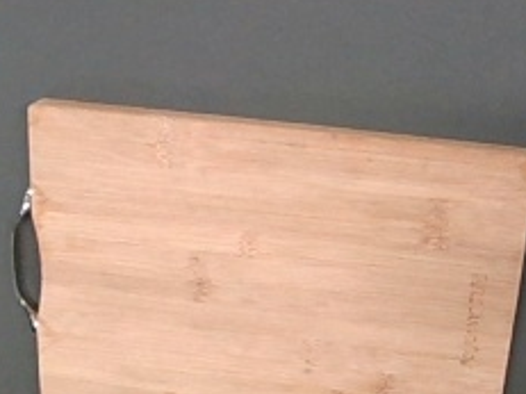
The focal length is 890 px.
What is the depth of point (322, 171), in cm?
57.0
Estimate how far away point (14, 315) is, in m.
0.64
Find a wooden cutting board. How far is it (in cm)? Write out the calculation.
Pixel: (272, 285)
Edges: (42, 261), (513, 311)
Size in the image = sqrt((513 - 42)^2 + (311 - 261)^2) = 474 px
Physical size: about 32.4 cm
Depth = focal length * physical size / size in the image = 890 * 32.4 / 474 = 60.8 cm
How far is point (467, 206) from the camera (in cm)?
56.6
